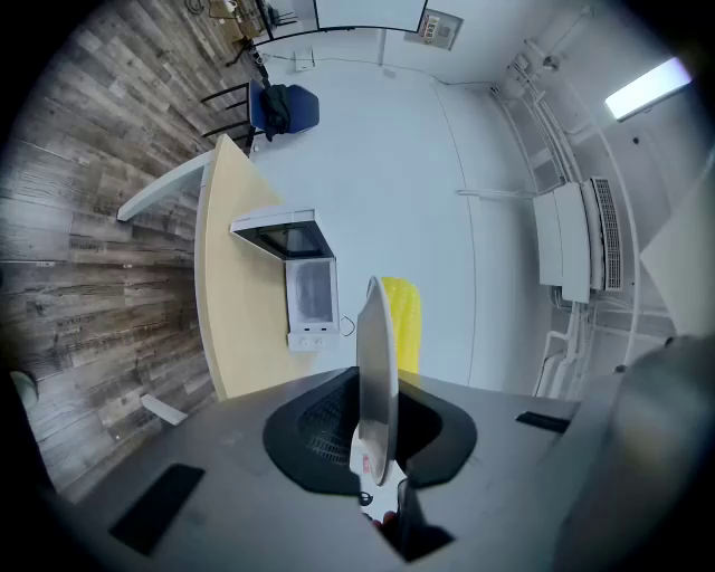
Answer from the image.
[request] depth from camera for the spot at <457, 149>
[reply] I'd say 1.19 metres.
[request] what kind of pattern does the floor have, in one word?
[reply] woodgrain
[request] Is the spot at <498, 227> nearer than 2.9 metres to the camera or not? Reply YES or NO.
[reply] YES.
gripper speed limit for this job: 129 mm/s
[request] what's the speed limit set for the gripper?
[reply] the gripper speed limit is 129 mm/s.
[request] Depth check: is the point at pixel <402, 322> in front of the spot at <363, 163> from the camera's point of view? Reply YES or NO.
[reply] YES.
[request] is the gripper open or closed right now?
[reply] closed on a plate
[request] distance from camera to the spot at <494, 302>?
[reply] It's roughly 1.28 metres from the lens.
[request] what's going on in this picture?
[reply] a gripper is holding a white plate in a white-walled room, with an open white microwave on a light wooden table.
